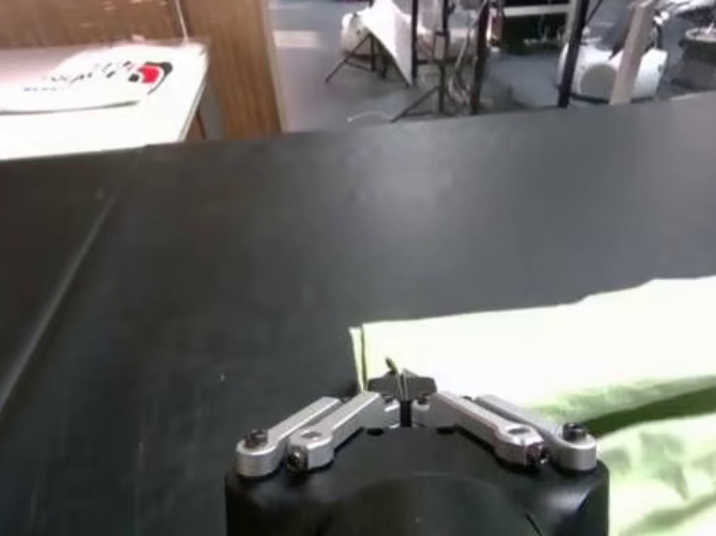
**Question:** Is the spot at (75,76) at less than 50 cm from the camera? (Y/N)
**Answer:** N.

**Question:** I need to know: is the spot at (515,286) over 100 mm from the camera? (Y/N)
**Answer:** Y.

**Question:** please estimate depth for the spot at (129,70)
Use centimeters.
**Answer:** Roughly 78 cm from the viewpoint.

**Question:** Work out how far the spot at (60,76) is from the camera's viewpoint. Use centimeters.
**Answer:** Looks like 80 cm.

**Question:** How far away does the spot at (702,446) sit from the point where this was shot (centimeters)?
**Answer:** I'd estimate 24 cm.

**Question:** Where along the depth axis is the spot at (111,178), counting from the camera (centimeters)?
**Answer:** That's 53 cm.

